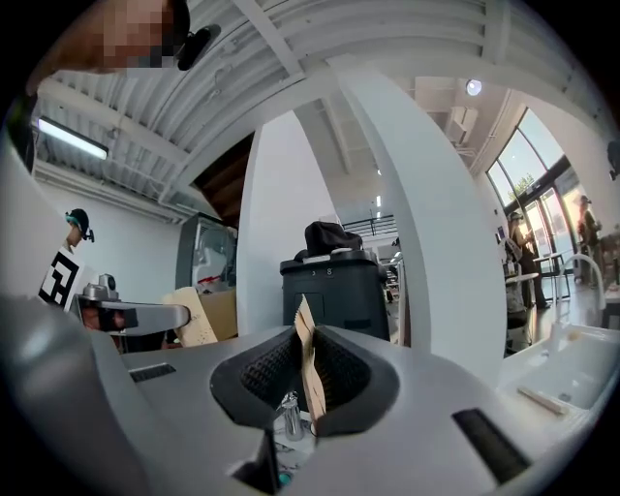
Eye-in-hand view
(1) What distance separates point column 217, row 204 from point column 233, row 263?
1. 4 ft 2. 11 ft 3. 6 ft
Solution: 1
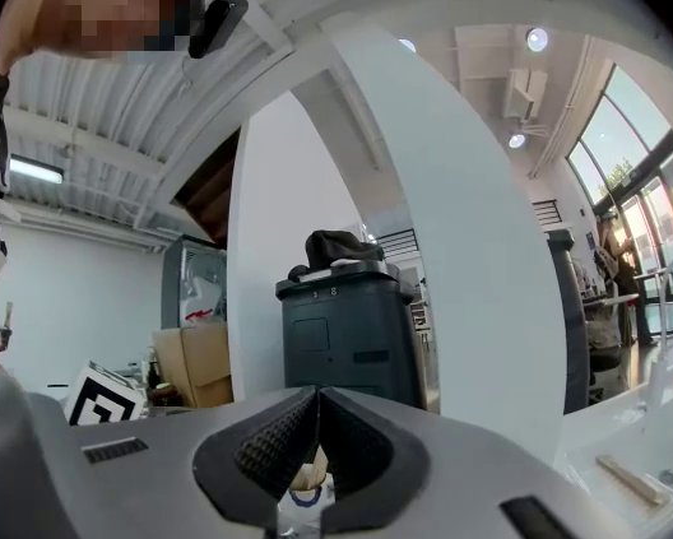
(2) What distance separates point column 158, row 214 from point column 417, row 399?
1. 7 ft 2. 3 ft 3. 5 ft 4. 10 ft
Solution: 4
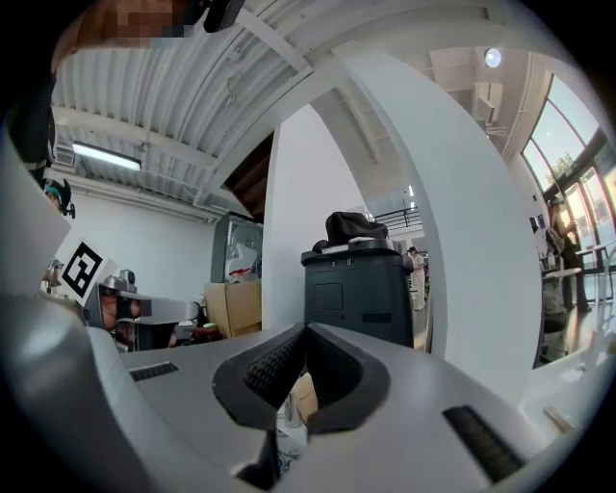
(3) What distance separates point column 242, row 350 from point column 368, row 137?
1. 12 ft 2. 20 ft
Solution: 2
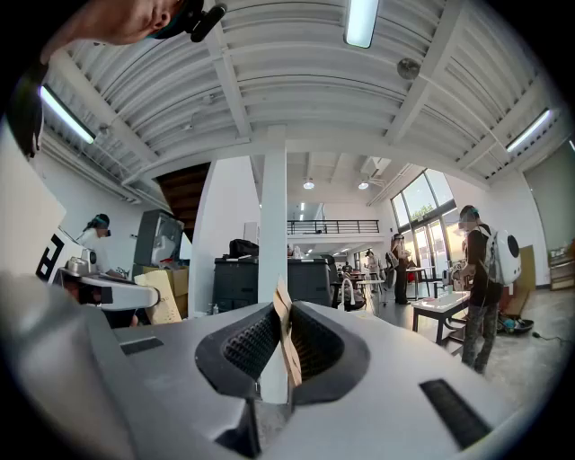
(4) What distance separates point column 199, row 336 from point column 376, row 249?
1. 24 ft 2. 46 ft
Solution: 1
